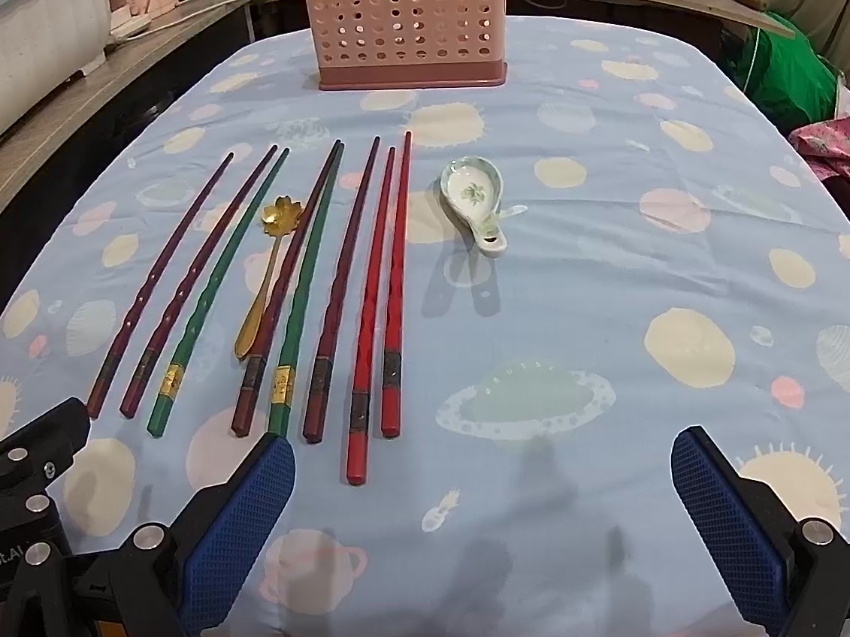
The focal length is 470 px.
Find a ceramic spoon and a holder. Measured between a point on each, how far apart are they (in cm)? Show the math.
Ceramic spoon: pixel (479, 197), depth ≈ 28.1 cm
Holder: pixel (408, 21), depth ≈ 35.1 cm
Difference in the image plane ≈ 19.5 cm
Depth difference = 35.1 − 28.1 = 7.0 cm
Distance = √(difference in the image plane² + depth difference²) = √(19.5² + 7.0²) = 20.7 cm
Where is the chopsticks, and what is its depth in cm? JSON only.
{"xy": [303, 284], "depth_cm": 23.5}
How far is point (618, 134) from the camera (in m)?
0.339
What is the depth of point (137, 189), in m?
0.312
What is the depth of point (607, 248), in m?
0.256
